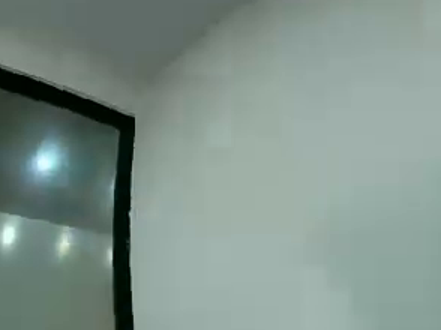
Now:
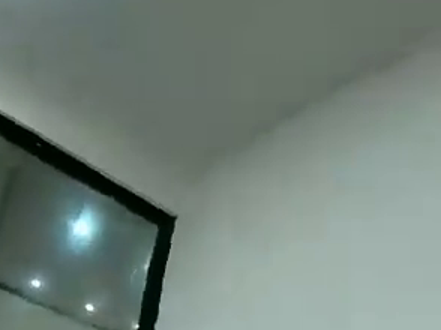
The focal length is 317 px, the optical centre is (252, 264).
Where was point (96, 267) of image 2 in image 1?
[65, 175]
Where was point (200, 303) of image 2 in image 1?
[166, 181]
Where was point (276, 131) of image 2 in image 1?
[218, 27]
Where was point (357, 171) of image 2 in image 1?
[293, 42]
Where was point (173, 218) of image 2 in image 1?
[131, 118]
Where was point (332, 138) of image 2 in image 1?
[268, 22]
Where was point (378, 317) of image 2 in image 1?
[324, 143]
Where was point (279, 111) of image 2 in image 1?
[219, 10]
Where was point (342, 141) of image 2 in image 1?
[278, 23]
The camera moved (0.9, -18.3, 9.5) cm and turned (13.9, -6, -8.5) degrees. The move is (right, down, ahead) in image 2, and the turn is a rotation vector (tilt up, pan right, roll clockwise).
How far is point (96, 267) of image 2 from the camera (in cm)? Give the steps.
Same point in image 1: (65, 175)
Lens distortion: too large to triangulate
Depth ≈ 104.6 cm
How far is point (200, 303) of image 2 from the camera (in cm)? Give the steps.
Same point in image 1: (166, 181)
Lens distortion: too large to triangulate
Depth ≈ 99.4 cm
